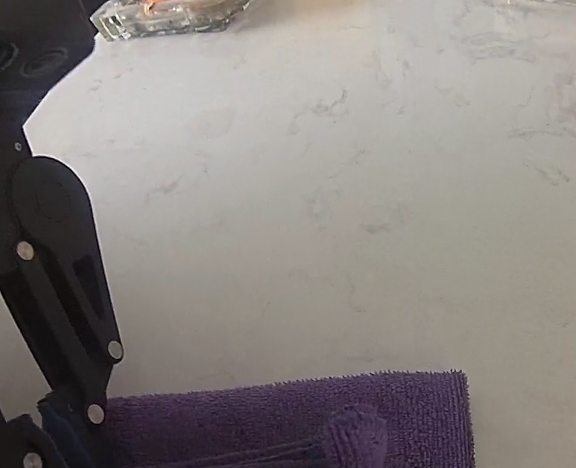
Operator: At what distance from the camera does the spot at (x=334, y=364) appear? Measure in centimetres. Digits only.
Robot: 22.6
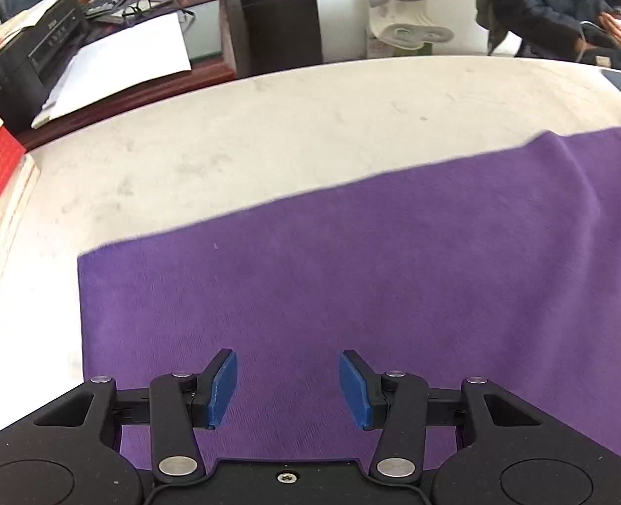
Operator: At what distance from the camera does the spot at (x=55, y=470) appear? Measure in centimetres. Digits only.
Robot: 4.7
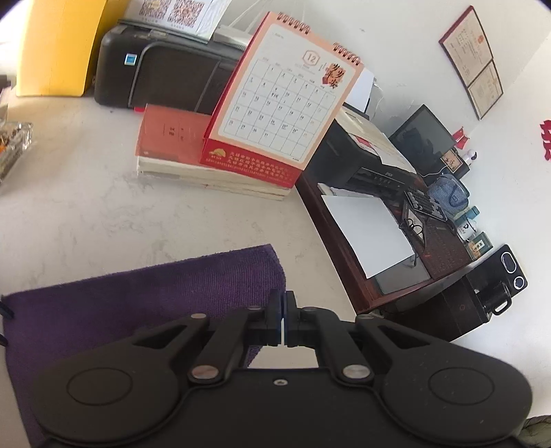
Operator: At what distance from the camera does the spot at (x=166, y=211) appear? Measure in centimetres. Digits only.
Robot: 32.2
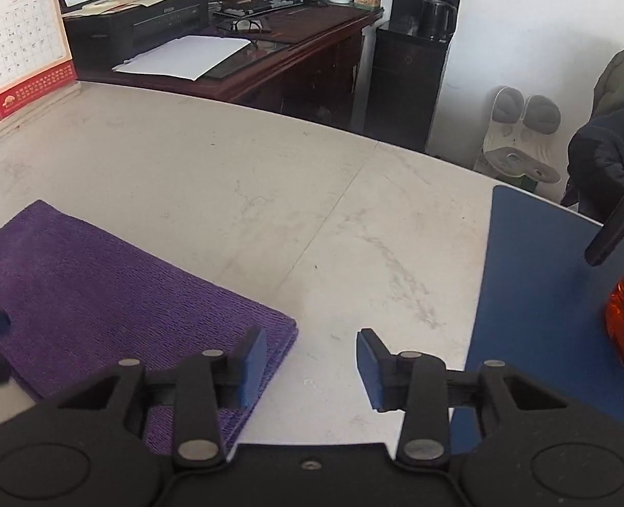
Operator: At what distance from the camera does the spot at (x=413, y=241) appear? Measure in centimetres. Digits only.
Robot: 34.7
